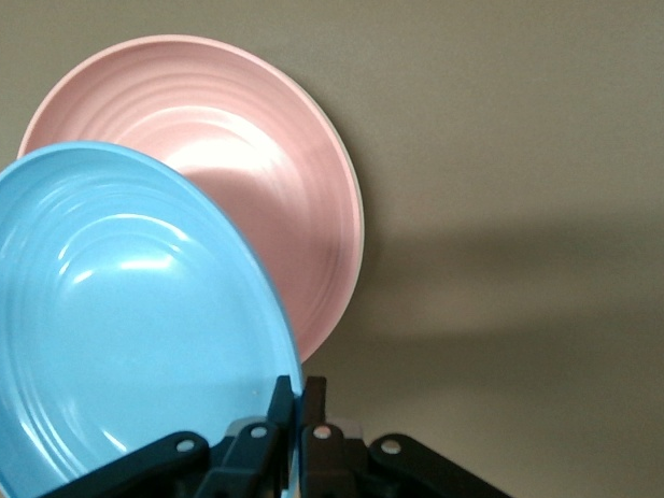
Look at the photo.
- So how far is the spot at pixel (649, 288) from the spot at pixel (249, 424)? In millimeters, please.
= 226
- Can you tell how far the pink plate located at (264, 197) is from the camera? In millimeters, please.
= 245
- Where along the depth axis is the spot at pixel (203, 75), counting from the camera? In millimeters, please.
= 224
